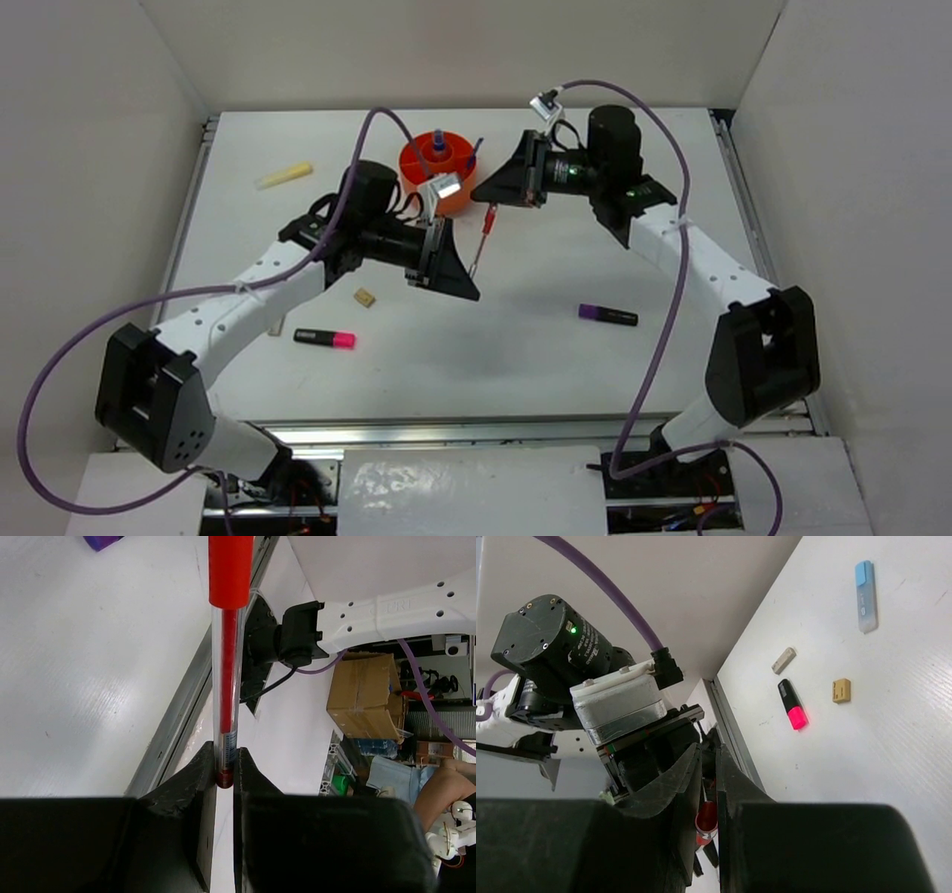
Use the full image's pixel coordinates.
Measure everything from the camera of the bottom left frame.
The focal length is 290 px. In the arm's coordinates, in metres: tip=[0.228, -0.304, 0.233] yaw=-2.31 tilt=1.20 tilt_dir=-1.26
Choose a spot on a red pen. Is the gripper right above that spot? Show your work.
Red pen: pixel (225, 670)
Spot straight below the gripper: (56, 741)
Gap right in the picture ≈ -0.043 m (as if seen from straight overhead; perspective puts the point's pixel right of the landing spot)
Gap up in the picture ≈ 0.028 m
Picture right, in the arm's axes = (cos(yaw), sin(yaw)) = (cos(-2.31), sin(-2.31)) = (-0.674, -0.739)
Picture up, in the arm's axes = (-sin(yaw), cos(yaw)) = (0.739, -0.674)
Move = gap right · picture right + gap up · picture up = -0.043 · (-0.674, -0.739) + 0.028 · (0.739, -0.674) = (0.050, 0.013) m
New position = tip + move = (0.228, -0.304) + (0.050, 0.013) = (0.278, -0.291) m
Length of the move = √(0.050² + 0.013²) = 0.052 m
Lined up (within 0.02 m)? 0.052 ≥ 0.02, so no
